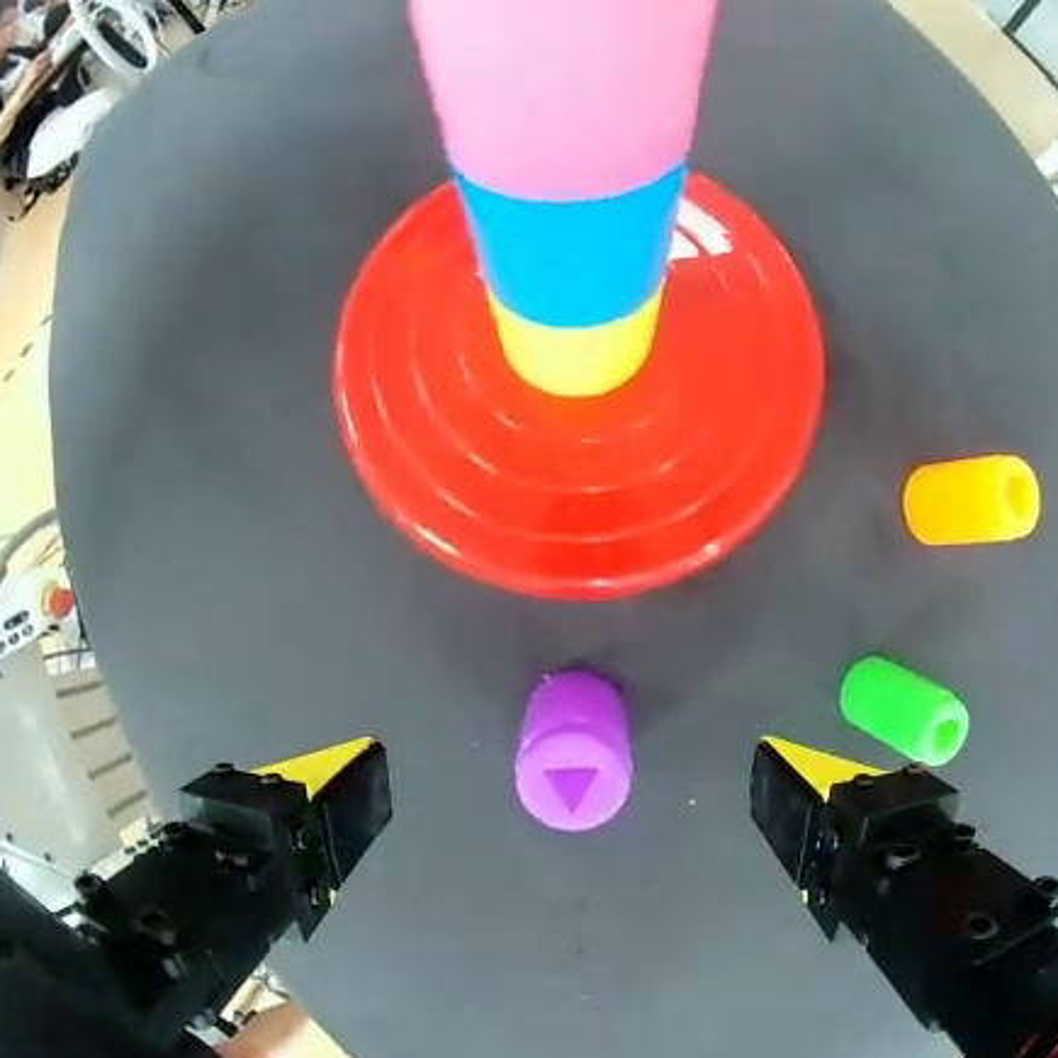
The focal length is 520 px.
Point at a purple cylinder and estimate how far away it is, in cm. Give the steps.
Pixel: (575, 743)
Edges: (519, 751), (628, 751)
Size in pixels = 628 − 519 = 109 px
Real size ≈ 2.8 cm
Distance from the camera = focal length × real size / size in pixels = 520 × 2.8 / 109 = 13.4 cm
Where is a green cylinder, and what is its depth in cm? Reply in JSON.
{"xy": [898, 706], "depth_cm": 14.2}
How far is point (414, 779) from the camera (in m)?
0.181
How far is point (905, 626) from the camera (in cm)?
17.2
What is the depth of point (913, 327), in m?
0.165
